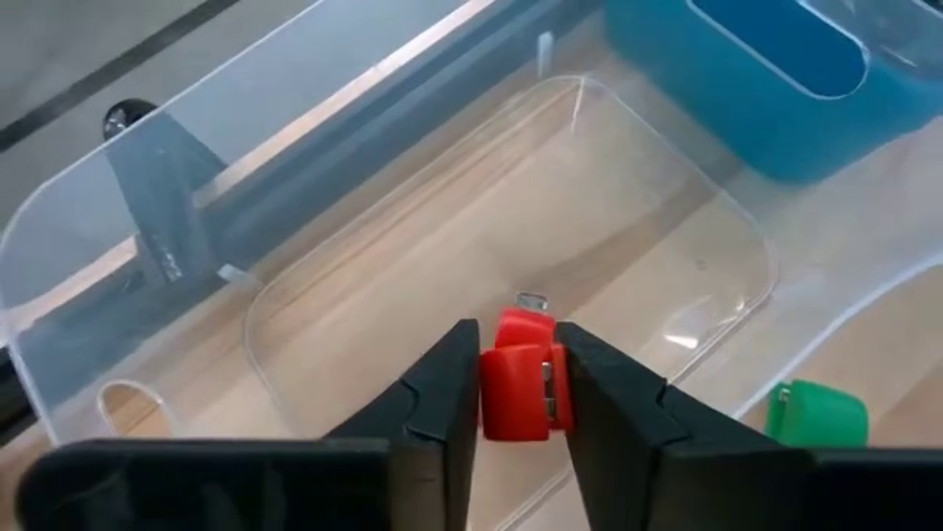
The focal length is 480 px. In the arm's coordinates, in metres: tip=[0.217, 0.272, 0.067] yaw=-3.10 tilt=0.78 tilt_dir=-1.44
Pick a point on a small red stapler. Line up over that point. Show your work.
Small red stapler: pixel (519, 390)
Going straight down, the gripper lands at: (519, 353)
Offset right in the image: about 0.000 m
Offset up in the image: about -0.011 m
Image right, in the arm's axes = (cos(yaw), sin(yaw)) = (cos(-3.10), sin(-3.10)) = (-0.999, -0.042)
Image up, in the arm's axes = (-sin(yaw), cos(yaw)) = (0.042, -0.999)
Move = offset right * image right + offset up * image up = 0.000 * (-0.999, -0.042) + (-0.011) * (0.042, -0.999) = (0.000, 0.011) m
New position = tip + move = (0.217, 0.272) + (0.000, 0.011) = (0.217, 0.283) m
Length of the move = sqrt(0.000^2 + 0.011^2) = 0.011 m
Lined up to begin with (within 0.02 m)? 0.011 < 0.02, so yes
